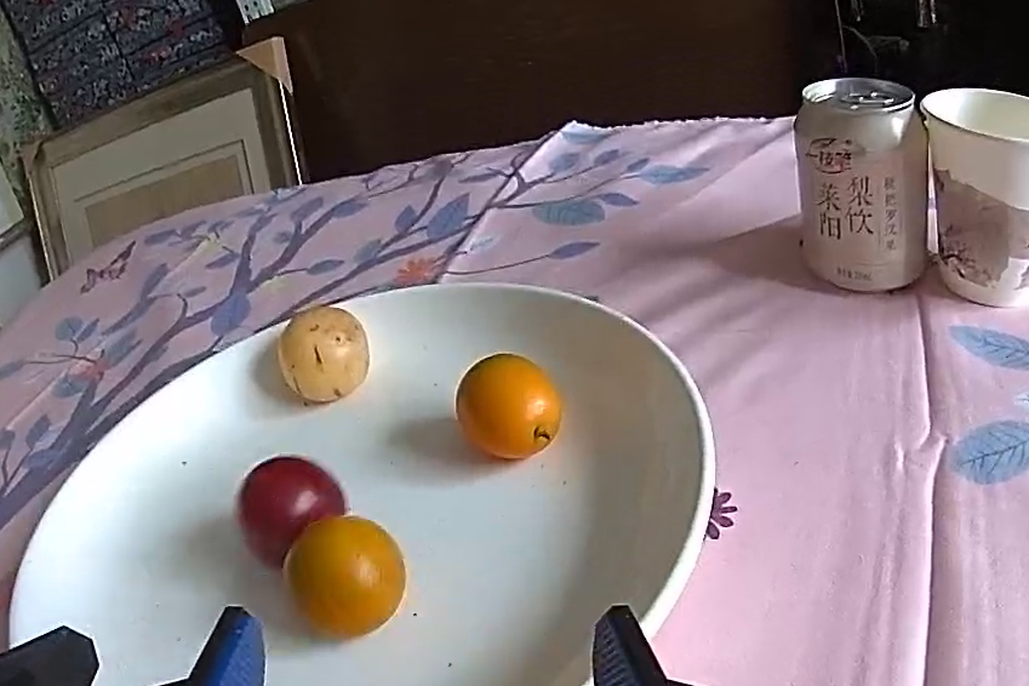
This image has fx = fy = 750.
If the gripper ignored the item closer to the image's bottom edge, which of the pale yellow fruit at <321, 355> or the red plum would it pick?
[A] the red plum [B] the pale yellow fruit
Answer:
B
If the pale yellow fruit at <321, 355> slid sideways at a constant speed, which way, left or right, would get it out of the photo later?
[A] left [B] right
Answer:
B
